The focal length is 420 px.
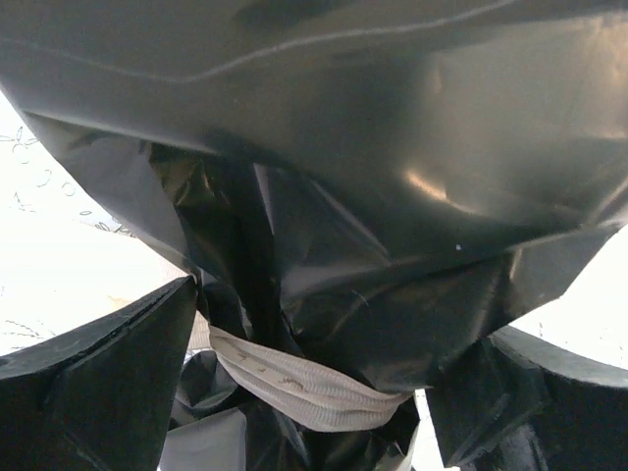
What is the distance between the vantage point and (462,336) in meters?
0.09

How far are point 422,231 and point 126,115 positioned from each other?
5.5 cm

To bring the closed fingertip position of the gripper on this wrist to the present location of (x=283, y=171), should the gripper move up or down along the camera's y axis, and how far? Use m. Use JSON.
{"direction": "up", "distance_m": 0.032}

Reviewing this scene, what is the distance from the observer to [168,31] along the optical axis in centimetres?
6.4

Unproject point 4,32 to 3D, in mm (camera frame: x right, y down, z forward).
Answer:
(-51, -33, 68)

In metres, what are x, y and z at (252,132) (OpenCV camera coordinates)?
(-0.010, -0.017, 0.070)

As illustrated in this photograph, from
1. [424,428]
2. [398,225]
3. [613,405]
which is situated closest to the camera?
[613,405]

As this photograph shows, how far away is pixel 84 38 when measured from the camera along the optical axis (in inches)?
2.60

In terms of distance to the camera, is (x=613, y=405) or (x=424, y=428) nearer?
(x=613, y=405)

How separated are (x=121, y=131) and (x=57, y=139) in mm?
25

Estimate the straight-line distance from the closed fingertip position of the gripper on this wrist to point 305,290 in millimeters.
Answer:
54

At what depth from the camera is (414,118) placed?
0.211 ft

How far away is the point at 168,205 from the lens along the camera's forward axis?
0.10 m

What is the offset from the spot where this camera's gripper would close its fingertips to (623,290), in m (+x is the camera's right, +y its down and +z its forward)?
(0.114, -0.001, 0.000)

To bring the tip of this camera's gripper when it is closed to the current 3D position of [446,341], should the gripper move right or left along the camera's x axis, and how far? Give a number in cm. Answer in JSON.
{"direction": "right", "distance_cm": 3.2}

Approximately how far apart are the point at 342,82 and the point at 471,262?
0.130ft

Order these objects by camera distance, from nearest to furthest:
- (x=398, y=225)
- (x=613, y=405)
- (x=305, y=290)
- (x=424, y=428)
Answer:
1. (x=613, y=405)
2. (x=398, y=225)
3. (x=305, y=290)
4. (x=424, y=428)

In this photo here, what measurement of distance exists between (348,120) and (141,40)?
1.36 inches

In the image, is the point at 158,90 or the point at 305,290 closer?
the point at 158,90

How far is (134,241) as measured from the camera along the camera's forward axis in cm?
17.6

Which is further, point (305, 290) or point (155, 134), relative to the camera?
point (305, 290)

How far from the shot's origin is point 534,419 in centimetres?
6.8

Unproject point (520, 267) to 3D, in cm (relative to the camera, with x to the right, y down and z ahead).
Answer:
(3.8, 0.6, 7.8)

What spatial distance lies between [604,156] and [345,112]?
40 mm

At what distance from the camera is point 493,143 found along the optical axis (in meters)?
0.07

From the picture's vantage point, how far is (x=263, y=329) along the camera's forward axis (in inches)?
4.73
